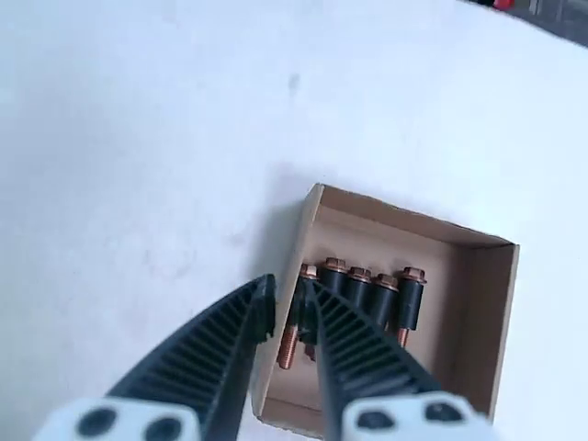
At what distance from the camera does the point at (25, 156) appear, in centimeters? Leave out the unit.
29.2
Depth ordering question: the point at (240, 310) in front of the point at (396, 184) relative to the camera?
yes
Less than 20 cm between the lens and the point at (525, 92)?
no
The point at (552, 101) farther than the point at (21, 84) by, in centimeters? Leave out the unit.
5.5
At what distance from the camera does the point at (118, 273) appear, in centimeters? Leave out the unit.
29.3
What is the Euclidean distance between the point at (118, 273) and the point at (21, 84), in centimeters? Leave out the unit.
15.2
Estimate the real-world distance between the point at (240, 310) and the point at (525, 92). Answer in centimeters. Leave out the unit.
33.5
